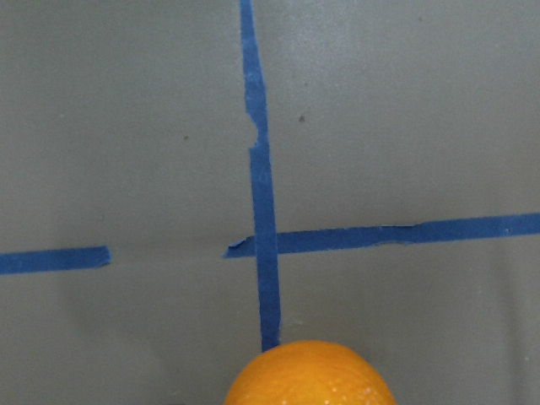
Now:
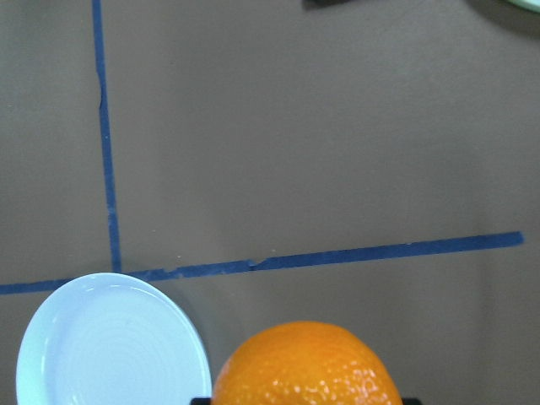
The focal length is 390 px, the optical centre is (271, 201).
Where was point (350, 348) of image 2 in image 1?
moved
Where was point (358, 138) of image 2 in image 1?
out of view
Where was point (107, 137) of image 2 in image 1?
out of view
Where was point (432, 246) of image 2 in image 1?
out of view
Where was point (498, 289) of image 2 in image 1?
[69, 333]
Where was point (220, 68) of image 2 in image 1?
out of view
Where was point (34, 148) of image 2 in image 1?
out of view
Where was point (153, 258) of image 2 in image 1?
out of view
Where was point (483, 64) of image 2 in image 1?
out of view
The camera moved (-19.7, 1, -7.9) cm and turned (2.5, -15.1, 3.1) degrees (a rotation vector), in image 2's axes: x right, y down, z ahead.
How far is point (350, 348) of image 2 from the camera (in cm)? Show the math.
Same point in image 1: it moved, so can't triangulate
Estimated depth: about 14.3 cm
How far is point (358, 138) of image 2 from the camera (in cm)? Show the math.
Same point in image 1: out of view, so can't triangulate
Estimated depth: about 30.4 cm
